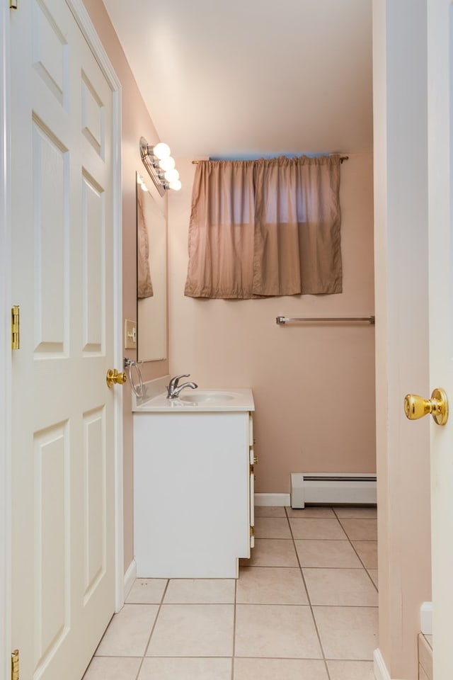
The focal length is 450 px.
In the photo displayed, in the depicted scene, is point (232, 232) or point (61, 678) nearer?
point (61, 678)

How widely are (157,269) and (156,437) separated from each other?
104 centimetres

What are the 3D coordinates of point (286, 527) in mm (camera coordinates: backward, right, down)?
(-2637, 350, 1095)

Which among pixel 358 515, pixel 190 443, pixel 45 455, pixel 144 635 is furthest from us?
pixel 358 515

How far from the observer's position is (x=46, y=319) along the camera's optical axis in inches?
45.3

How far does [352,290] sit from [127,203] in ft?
5.49

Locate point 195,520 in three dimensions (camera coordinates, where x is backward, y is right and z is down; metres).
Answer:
(-2.04, -0.14, 0.82)

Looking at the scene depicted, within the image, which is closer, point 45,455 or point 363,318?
point 45,455

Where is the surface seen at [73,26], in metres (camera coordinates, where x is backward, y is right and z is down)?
(-1.36, -0.46, -0.95)

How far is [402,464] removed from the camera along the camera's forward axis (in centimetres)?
131

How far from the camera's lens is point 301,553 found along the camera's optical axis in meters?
2.27

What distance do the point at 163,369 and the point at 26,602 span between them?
189 centimetres

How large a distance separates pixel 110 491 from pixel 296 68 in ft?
6.64

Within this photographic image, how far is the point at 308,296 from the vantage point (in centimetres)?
304

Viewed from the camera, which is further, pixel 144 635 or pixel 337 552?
pixel 337 552

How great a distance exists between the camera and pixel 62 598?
1237 mm

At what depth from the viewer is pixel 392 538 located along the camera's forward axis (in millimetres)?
1310

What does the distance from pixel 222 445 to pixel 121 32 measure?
5.95ft

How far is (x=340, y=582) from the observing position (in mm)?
1969

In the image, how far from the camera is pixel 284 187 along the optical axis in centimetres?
299

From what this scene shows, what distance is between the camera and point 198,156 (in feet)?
9.98

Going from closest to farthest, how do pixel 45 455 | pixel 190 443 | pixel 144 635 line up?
1. pixel 45 455
2. pixel 144 635
3. pixel 190 443

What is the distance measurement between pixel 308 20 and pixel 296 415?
2187mm
